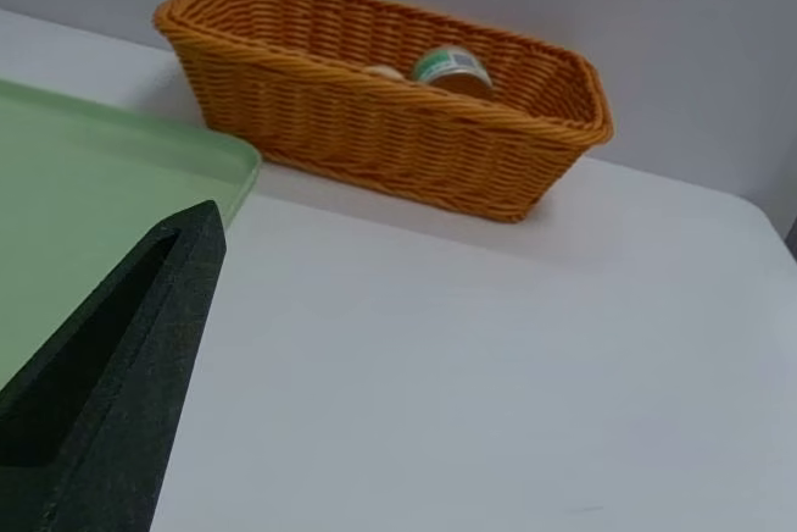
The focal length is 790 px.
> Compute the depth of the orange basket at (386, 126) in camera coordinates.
Roughly 49.4 cm from the viewpoint.
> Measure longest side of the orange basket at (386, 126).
Somewhere around 26.6 cm.
